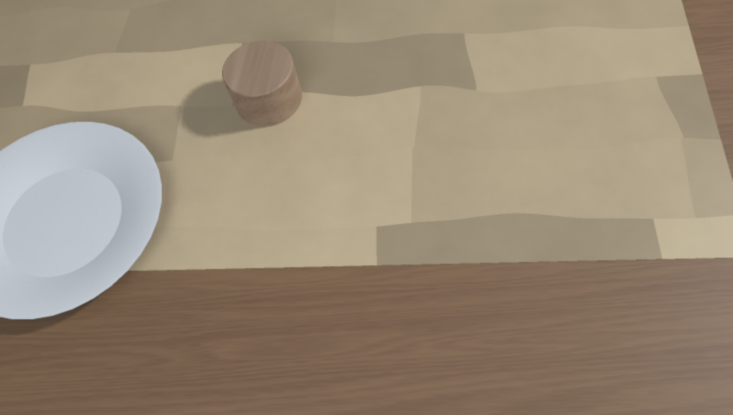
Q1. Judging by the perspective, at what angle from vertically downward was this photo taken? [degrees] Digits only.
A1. 29

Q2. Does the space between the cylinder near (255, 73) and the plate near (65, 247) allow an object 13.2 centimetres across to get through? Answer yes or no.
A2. No

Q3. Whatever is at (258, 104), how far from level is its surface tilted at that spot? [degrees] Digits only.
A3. 90

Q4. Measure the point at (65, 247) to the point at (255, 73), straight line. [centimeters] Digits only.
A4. 17.5

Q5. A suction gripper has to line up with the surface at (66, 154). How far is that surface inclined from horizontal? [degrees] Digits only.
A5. 25

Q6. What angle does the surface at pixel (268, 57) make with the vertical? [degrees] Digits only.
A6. 90

